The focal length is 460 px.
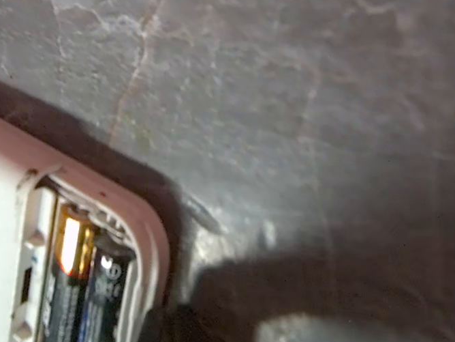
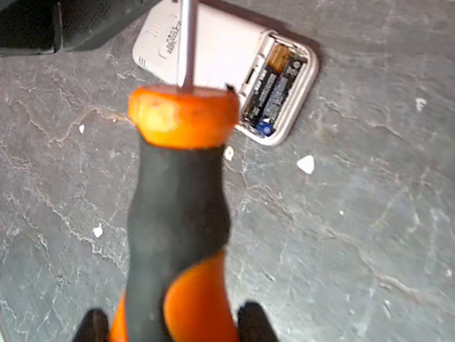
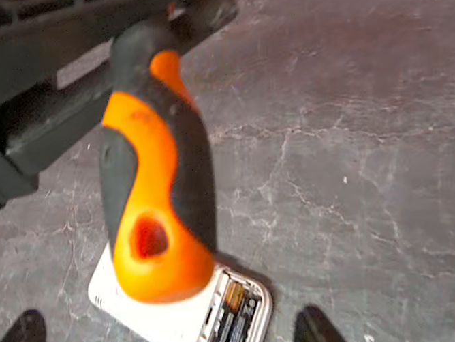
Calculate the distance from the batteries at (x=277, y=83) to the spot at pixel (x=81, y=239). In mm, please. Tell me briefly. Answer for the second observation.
Looks like 181 mm.

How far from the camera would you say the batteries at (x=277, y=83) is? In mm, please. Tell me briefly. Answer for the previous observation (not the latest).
Looks like 249 mm.

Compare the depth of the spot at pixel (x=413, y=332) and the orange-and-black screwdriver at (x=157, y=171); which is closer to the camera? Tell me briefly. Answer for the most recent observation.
The orange-and-black screwdriver at (x=157, y=171) is nearer the lens.

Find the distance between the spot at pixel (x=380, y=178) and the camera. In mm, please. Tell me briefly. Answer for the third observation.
It's about 282 mm away.

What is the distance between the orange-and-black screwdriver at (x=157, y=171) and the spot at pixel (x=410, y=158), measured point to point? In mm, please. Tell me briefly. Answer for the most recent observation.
I get 216 mm.

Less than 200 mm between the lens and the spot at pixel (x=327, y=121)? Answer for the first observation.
yes

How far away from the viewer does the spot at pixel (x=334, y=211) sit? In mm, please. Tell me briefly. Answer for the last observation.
Roughly 288 mm.

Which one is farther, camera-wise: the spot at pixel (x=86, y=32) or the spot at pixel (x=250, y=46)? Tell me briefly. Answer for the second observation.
The spot at pixel (x=250, y=46) is farther.

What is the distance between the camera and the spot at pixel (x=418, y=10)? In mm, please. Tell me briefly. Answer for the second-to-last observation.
Looks like 226 mm.

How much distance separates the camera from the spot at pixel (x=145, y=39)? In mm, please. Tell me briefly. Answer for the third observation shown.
111 mm, roughly.

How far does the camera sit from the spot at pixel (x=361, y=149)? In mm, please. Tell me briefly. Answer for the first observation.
83 mm or so.

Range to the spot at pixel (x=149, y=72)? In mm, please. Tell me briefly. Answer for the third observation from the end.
Estimated at 99 mm.

